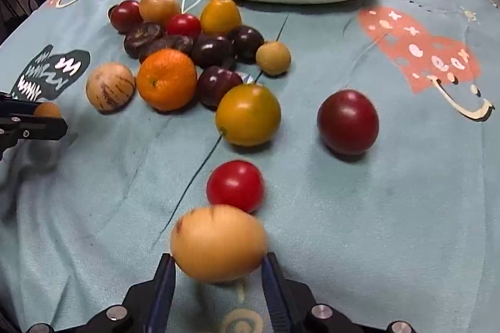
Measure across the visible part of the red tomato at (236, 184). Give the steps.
Actual size: about 3.1 cm
Edges: (208, 178), (264, 191)
Apparent size = sqrt((264 - 208)^2 + (191 - 178)^2) = 57 px
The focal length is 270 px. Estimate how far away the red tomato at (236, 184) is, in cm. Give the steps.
Depth = focal length * actual size / apparent size = 270 * 3.1 / 57 = 14.7 cm
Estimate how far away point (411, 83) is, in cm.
17.6
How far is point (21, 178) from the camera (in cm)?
19.3
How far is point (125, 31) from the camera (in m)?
0.25
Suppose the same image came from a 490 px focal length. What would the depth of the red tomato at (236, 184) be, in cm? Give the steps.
Depth = focal length * actual size / apparent size = 490 * 3.1 / 57 = 26.6 cm
